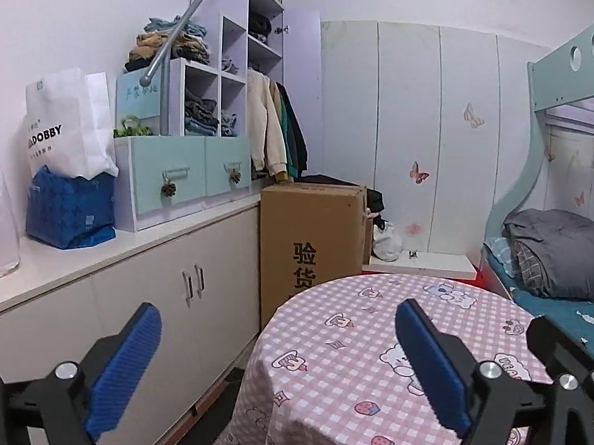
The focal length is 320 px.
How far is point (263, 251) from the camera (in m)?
1.459
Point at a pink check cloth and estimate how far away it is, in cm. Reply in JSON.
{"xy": [335, 429], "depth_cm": 31.0}
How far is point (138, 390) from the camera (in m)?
0.780
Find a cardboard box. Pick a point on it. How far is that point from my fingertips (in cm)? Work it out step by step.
Where the fingertips would meet: pixel (275, 301), depth ≈ 13.1 cm
Cardboard box: pixel (312, 226), depth ≈ 134.9 cm
Ahead = object depth − fingertip depth = 134.9 − 13.1 = 121.8 cm
Right of the fingertips ≈ 15.6 cm
Down from the fingertips ≈ -0.4 cm
Total distance = √(ahead² + right² + down²) = √(121.8² + 15.6² + (-0.4)²) = 122.8 cm
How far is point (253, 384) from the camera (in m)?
0.484
